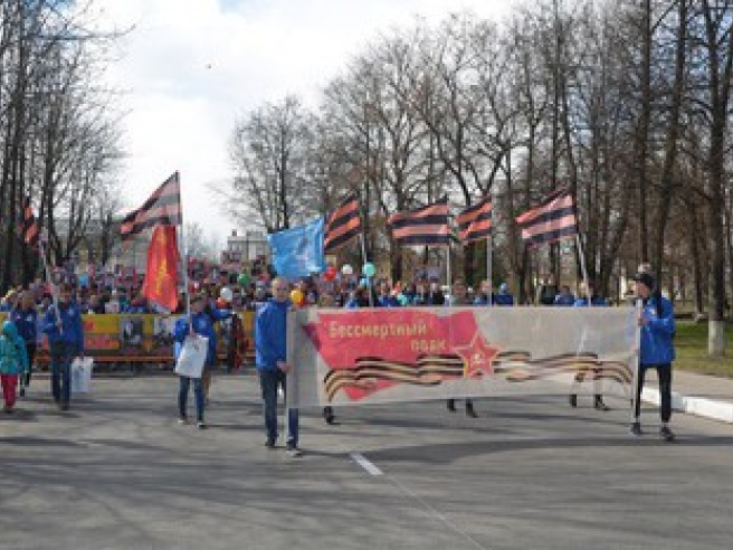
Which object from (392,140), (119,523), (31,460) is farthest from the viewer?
(392,140)

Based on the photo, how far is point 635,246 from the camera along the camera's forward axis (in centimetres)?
4960

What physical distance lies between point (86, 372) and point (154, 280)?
319 cm

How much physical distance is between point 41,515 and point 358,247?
58.5 meters

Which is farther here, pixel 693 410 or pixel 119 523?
pixel 693 410

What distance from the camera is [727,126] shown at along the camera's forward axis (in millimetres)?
24399

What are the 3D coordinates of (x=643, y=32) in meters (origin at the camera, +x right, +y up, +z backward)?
(7.29, 6.38, -23.83)

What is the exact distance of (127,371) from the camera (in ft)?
73.3

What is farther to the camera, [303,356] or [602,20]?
[602,20]

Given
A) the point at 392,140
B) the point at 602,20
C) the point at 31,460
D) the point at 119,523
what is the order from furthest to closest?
the point at 392,140
the point at 602,20
the point at 31,460
the point at 119,523

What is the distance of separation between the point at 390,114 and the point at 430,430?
39.6 metres

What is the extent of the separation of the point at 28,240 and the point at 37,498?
465 inches

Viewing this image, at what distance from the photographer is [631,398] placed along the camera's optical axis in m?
11.8

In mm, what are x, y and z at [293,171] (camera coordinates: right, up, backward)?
(-5073, 7163, -62613)

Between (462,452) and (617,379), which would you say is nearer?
(462,452)

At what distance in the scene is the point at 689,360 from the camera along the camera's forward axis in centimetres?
2208

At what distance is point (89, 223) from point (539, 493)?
67.6 m

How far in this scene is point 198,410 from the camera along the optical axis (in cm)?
1206

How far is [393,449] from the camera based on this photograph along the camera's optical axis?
403 inches

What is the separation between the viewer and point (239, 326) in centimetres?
2293

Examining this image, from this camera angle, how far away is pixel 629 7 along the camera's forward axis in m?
28.3

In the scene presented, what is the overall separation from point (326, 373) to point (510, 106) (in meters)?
34.2

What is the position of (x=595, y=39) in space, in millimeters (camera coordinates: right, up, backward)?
(9119, 9387, -36085)
